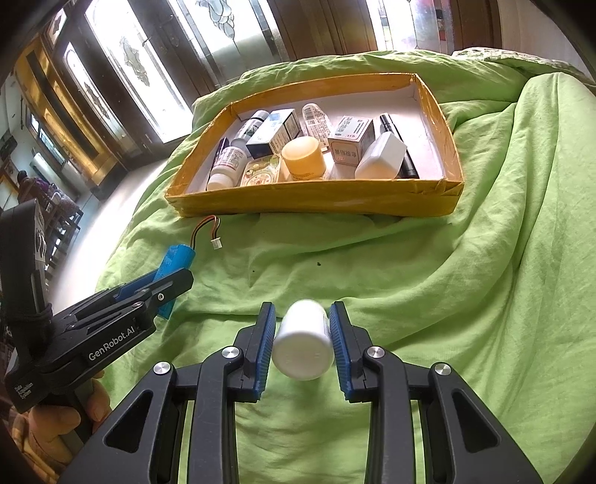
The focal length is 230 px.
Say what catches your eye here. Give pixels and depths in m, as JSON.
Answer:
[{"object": "white pill bottle", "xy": [303, 339], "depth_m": 0.098}, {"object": "rumpled green bedspread", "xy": [466, 298], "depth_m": 0.124}, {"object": "box", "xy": [317, 197], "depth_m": 0.185}, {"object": "yellow-lidded jar", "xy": [303, 158], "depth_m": 0.203}]

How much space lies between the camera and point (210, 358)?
73mm

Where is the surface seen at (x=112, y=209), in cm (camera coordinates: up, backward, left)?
(40.9, -164.1, 181.4)

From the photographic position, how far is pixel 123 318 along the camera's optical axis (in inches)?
3.56

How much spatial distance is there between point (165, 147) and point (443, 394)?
2148 mm

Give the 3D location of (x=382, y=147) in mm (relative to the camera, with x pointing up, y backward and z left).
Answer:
(85, -163, -67)

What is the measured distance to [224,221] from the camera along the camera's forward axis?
23.8cm

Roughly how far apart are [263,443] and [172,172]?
0.383m

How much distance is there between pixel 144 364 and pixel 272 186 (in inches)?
8.11

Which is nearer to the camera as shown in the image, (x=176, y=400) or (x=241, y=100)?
(x=176, y=400)

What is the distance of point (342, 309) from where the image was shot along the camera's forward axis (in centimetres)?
10.9

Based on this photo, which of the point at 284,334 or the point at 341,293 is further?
the point at 341,293

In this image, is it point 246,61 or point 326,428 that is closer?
point 326,428

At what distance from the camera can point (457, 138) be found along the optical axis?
19.1cm

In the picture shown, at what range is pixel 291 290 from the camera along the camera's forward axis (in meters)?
0.179

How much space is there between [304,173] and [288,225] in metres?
0.056

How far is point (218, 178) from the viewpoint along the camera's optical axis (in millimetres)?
233

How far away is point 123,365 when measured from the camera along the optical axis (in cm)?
17.0
